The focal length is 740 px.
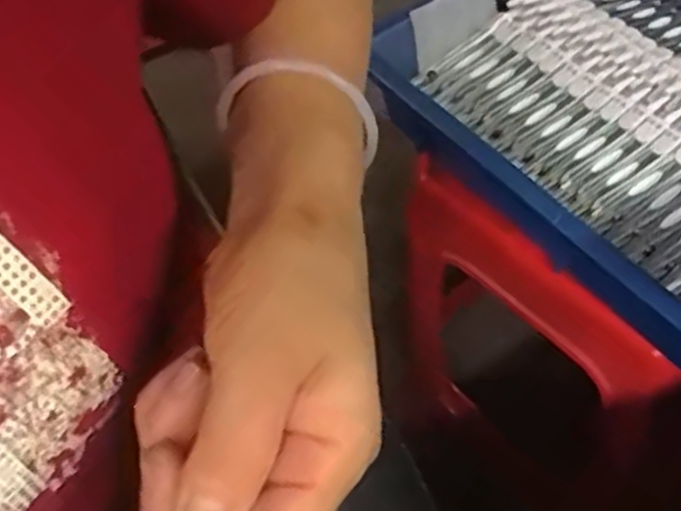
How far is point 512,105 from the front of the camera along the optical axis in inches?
20.70

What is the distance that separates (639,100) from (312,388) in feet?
1.242

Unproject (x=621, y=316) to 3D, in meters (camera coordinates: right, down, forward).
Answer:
(0.179, 0.038, 0.444)

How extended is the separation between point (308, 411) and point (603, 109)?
0.371 meters

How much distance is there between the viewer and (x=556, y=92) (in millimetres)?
518

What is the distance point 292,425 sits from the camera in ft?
0.713

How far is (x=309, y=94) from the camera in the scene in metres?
0.287

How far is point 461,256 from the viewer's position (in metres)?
0.572

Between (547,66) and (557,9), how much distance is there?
5.9cm

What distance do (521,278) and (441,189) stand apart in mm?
89

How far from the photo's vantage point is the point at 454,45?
56.6 centimetres

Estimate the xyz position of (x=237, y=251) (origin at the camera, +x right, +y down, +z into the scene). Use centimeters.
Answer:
(-2.9, -0.1, 23.0)

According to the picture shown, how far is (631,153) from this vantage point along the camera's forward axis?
0.473m

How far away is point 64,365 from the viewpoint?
225mm

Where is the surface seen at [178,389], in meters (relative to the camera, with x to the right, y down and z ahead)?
(-0.045, 0.039, 0.230)

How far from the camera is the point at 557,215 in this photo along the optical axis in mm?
416

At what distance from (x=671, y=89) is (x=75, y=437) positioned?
427 millimetres

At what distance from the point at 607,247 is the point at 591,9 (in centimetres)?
24.6
